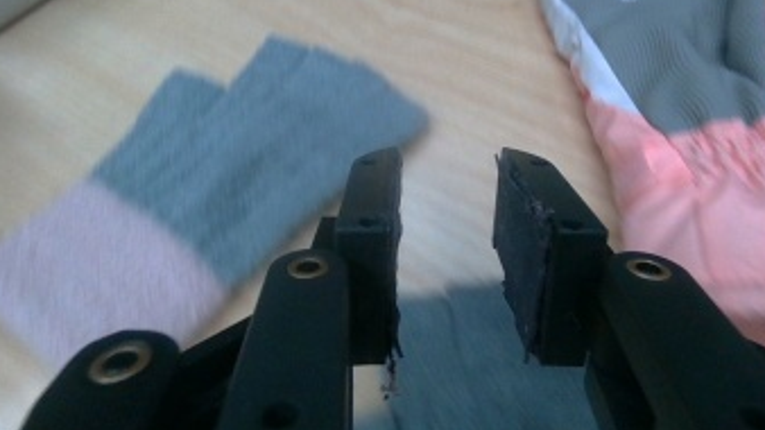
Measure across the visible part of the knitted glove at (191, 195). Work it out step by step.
Physical size ~ 15.2 cm
Opposite edges: (27, 341), (344, 61)
Size in the image = sqrt((344 - 27)**2 + (341 - 61)**2) = 423 px
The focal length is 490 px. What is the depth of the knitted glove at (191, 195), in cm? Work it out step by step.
Depth = focal length * physical size / size in the image = 490 * 15.2 / 423 = 17.6 cm
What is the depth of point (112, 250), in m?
0.167
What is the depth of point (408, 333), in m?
0.153
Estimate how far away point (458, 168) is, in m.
0.196
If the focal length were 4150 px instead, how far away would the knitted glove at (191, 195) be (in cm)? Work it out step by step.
Depth = focal length * physical size / size in the image = 4150 * 15.2 / 423 = 149.1 cm
